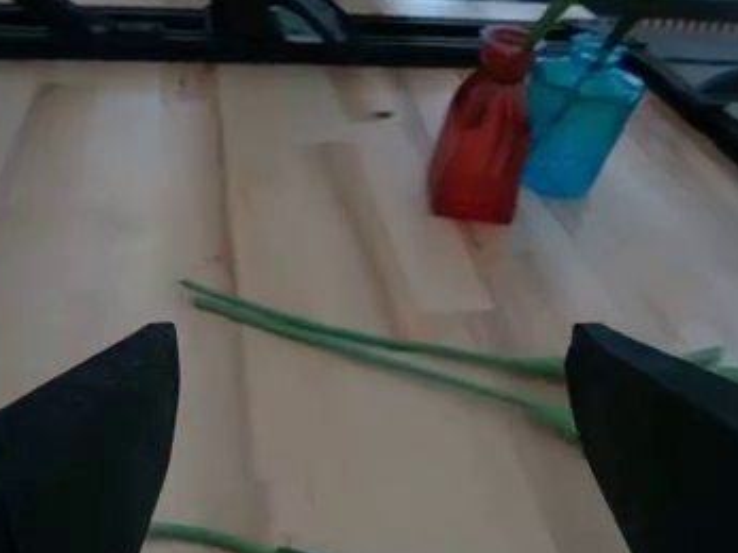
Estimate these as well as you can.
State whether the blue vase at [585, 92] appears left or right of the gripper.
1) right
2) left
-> 1)
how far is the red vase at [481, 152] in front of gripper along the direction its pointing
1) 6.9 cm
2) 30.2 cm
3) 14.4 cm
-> 2)
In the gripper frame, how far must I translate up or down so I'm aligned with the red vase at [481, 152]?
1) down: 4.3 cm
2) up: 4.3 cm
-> 1)
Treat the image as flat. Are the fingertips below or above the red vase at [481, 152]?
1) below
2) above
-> 1)
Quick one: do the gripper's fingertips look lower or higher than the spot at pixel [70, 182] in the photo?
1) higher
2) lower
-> 2)
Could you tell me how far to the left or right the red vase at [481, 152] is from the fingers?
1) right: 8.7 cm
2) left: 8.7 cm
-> 1)
